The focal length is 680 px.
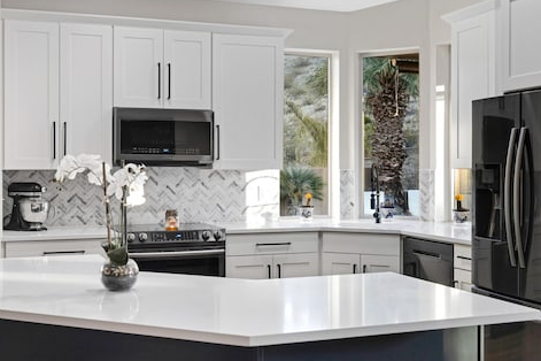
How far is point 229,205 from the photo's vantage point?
548cm

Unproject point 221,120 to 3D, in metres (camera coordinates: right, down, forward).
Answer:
(-0.37, -0.45, 5.08)

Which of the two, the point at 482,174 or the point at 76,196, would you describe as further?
the point at 76,196

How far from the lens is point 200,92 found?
16.5ft

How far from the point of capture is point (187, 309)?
2178 millimetres

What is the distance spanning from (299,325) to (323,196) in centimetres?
394

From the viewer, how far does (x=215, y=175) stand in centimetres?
544

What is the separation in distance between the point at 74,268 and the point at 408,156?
3.43 metres

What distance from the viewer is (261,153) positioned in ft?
17.1

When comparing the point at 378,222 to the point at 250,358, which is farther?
the point at 378,222

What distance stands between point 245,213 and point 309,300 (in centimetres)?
322

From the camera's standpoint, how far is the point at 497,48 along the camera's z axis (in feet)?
12.8

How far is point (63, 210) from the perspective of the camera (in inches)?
197

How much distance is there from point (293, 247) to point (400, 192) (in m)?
1.25

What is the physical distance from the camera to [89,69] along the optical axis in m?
4.72

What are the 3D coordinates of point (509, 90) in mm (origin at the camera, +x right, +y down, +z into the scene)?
(1323, -500, 3818)

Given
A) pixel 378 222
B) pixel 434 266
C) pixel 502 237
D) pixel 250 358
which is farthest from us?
pixel 378 222

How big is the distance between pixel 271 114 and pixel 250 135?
23 cm

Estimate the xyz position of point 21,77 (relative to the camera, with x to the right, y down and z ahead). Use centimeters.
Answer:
(-169, -70, 458)

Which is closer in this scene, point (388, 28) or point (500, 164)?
point (500, 164)

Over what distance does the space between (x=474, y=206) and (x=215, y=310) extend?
2092mm

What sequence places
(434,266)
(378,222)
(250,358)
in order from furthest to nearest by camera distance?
1. (378,222)
2. (434,266)
3. (250,358)

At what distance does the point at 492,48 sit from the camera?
452 cm
